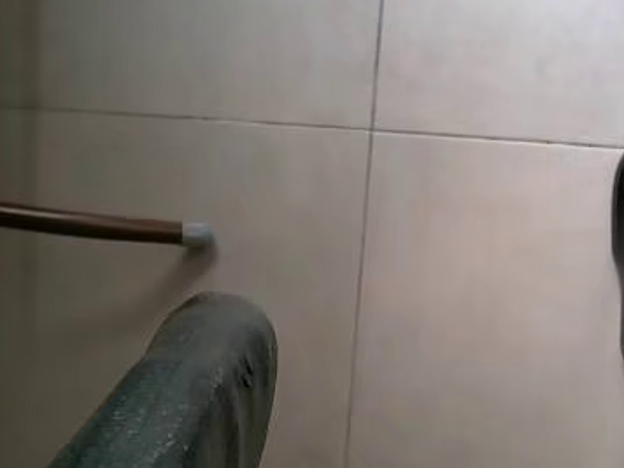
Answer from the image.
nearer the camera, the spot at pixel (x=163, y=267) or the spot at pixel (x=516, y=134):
spot at pixel (x=516, y=134)
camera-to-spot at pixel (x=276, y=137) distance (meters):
0.69
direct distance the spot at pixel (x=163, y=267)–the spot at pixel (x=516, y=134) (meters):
0.36
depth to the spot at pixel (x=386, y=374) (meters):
0.66
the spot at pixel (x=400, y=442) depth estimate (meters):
0.66
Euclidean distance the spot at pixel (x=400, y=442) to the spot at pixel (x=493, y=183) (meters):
0.26
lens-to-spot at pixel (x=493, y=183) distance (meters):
0.62
